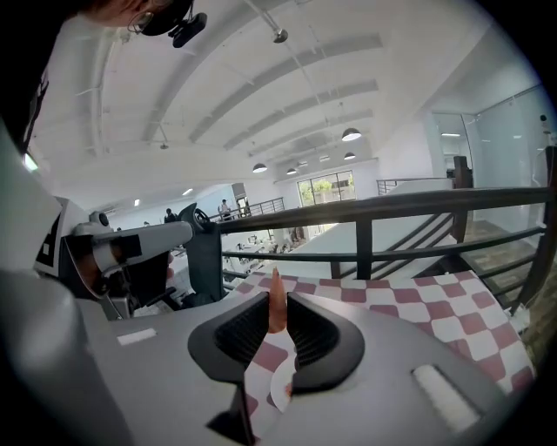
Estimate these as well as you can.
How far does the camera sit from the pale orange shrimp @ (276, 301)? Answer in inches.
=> 4.0 in
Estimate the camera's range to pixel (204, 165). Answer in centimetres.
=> 406.3 cm
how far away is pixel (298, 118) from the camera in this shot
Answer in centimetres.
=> 362.0 cm
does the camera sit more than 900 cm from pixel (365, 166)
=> no
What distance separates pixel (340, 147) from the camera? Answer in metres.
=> 5.064 m
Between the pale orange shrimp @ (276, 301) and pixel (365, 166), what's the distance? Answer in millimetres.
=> 6540 mm
